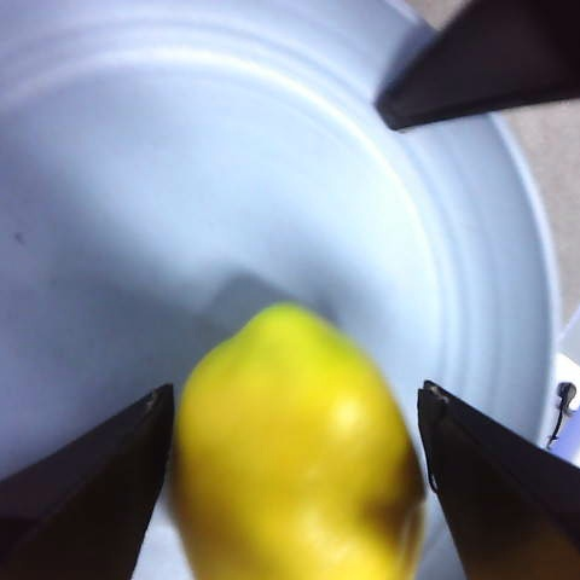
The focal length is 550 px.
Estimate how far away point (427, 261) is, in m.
0.194
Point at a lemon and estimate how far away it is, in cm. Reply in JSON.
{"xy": [295, 454], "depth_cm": 10.8}
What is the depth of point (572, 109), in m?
0.332
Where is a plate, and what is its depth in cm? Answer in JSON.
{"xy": [120, 206], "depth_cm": 17.4}
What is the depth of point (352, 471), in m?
0.109
